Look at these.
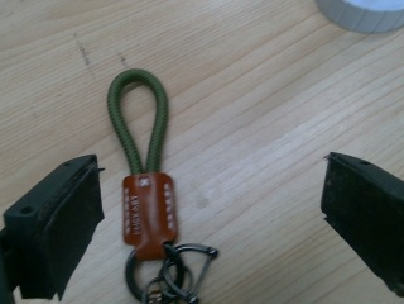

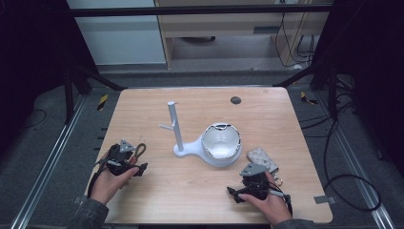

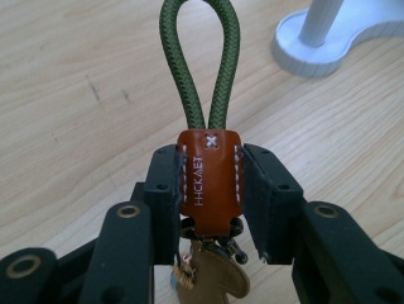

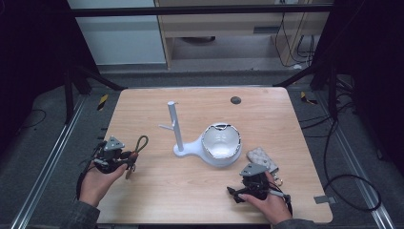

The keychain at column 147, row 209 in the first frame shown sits 126mm from the camera.
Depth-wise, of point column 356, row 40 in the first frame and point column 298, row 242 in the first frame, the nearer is point column 298, row 242 in the first frame.
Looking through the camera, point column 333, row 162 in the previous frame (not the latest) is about 196mm away.
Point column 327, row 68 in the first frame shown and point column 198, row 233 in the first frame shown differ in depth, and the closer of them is point column 198, row 233 in the first frame shown.
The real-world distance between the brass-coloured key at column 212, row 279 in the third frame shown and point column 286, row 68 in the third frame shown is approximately 183mm.
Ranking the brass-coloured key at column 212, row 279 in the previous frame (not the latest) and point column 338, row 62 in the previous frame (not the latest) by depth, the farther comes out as point column 338, row 62 in the previous frame (not the latest).
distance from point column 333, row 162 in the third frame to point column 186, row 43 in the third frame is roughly 152mm
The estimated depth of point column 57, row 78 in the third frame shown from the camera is 222mm.
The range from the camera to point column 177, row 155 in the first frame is 146mm.
